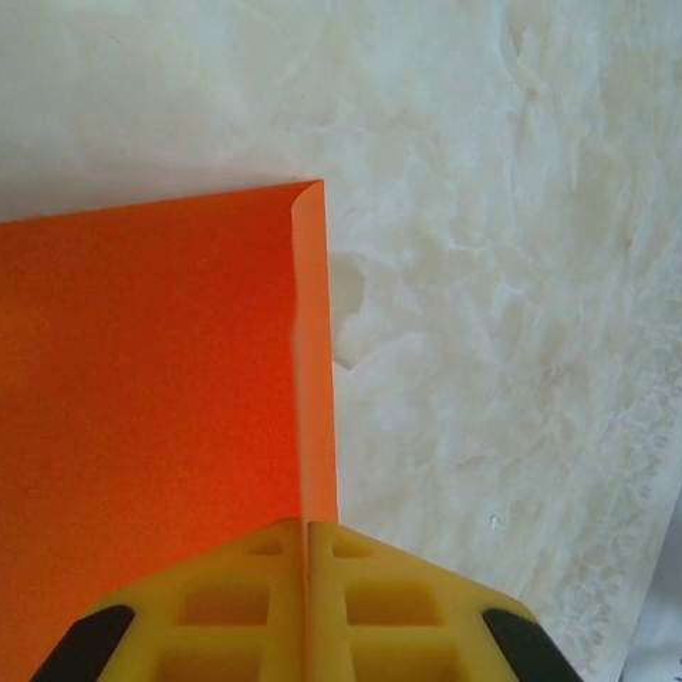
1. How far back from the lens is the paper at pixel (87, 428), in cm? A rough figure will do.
10 centimetres or so.
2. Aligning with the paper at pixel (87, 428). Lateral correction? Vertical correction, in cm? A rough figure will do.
That's 4 centimetres left and 2 centimetres up.
